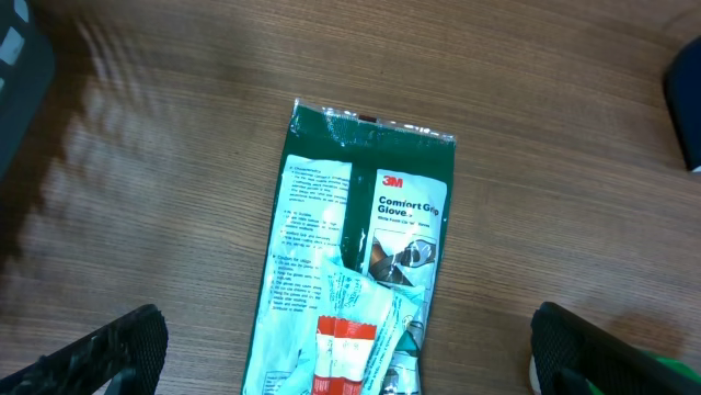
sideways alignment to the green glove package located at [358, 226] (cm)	right: 0.5
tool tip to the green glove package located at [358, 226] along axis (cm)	16.0
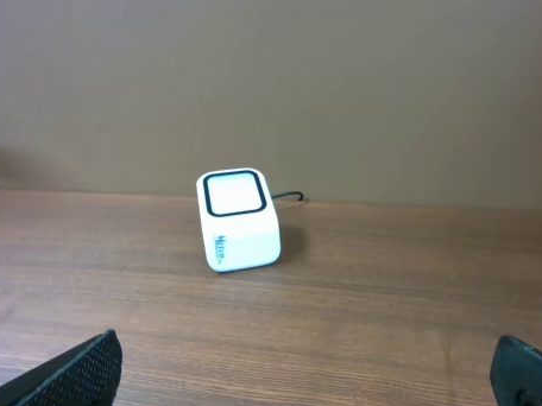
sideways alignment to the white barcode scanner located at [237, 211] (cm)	left: 8.5
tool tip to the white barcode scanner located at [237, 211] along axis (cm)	34.8
